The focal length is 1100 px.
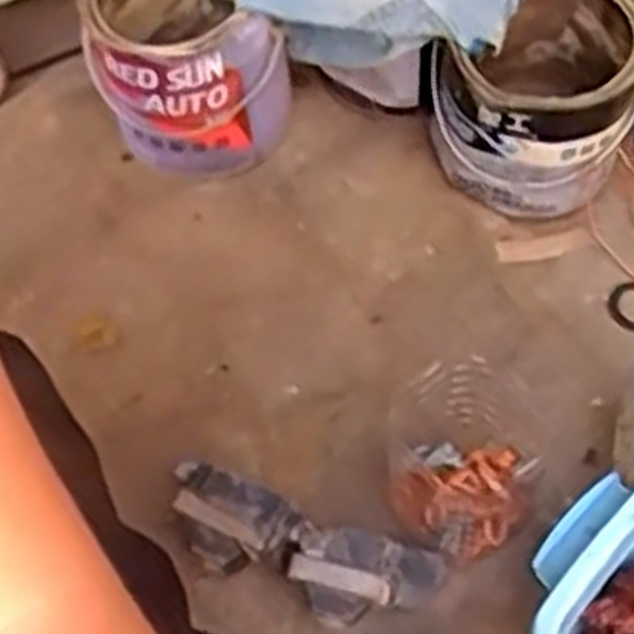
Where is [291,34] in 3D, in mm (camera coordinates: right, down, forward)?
(-21, -242, 956)

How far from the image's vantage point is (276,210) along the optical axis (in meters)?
0.99

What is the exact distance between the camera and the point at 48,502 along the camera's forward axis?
0.27 metres

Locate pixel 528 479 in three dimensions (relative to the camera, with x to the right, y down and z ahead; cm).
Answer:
(15.1, 11.6, 77.0)

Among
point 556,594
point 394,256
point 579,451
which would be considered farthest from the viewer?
point 394,256

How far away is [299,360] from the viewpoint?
89.6cm

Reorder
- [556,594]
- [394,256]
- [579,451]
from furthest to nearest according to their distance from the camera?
1. [394,256]
2. [579,451]
3. [556,594]

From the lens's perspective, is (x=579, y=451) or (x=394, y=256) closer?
(x=579, y=451)

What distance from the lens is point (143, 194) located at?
1.02 meters

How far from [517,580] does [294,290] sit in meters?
0.31

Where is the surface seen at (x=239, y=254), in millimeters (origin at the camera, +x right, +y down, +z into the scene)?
(-66, -54, 960)

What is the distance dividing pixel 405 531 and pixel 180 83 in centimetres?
39.5

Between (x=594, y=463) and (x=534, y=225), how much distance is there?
22.1 cm

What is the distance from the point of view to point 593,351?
0.89 m

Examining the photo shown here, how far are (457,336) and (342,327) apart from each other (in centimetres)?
9.6

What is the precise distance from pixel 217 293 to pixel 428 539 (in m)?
0.30

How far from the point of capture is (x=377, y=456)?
842 mm

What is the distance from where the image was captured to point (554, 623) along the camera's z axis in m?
0.62

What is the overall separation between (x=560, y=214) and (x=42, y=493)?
2.434ft

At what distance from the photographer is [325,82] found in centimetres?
103.6

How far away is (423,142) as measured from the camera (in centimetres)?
99.3

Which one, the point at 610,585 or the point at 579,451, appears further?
the point at 579,451

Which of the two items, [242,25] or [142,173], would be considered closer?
[242,25]
